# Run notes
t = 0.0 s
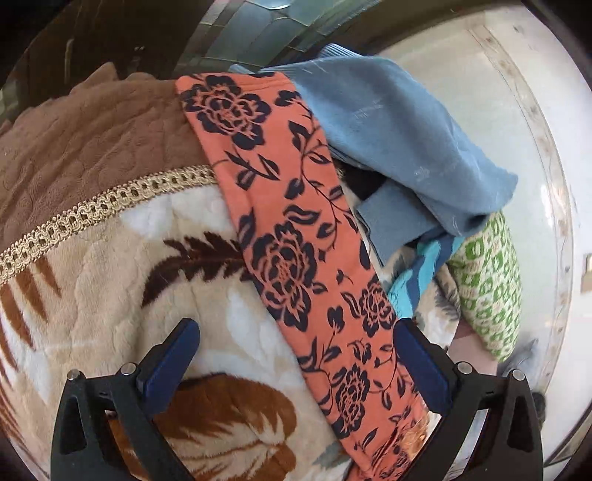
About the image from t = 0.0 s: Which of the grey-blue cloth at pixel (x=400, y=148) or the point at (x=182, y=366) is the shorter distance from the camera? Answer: The point at (x=182, y=366) is closer.
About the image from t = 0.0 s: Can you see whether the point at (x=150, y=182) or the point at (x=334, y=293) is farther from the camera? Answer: I think the point at (x=334, y=293).
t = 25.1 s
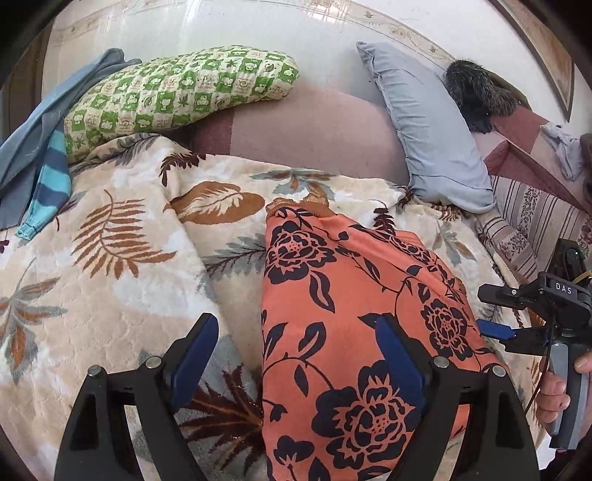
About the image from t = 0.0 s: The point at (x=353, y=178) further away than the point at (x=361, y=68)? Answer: yes
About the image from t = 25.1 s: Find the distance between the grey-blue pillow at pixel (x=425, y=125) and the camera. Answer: 41.3 centimetres.
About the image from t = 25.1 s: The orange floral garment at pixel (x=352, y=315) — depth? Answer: It's about 15.2 centimetres away.
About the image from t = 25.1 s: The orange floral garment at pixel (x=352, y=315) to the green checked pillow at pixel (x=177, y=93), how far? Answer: It's about 45.0 centimetres.
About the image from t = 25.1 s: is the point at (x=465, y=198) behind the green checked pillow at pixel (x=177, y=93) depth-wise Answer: yes
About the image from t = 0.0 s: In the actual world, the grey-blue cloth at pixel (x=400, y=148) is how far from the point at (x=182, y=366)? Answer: I get 25.6 centimetres.
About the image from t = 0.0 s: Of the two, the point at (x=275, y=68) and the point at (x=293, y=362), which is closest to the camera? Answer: Looks like the point at (x=293, y=362).
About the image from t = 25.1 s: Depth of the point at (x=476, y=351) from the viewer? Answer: Somewhere near 16.3 centimetres.
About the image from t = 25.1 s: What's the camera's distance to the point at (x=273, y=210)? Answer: Maybe 25.6 centimetres.
